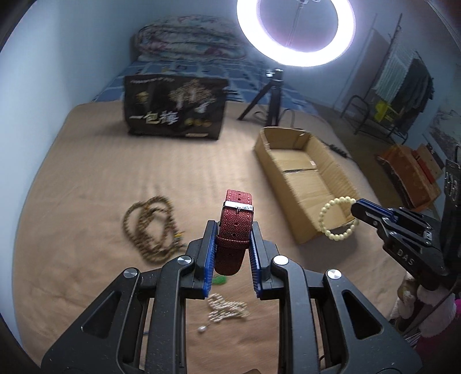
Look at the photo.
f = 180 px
the red-strap watch seen at <232, 239> is the destination; in depth from the camera, the tripod seen at <274, 86> goes closer
In this shot, the vertical image direction of the tripod seen at <274, 86> with respect to the red-strap watch seen at <232, 239> is up.
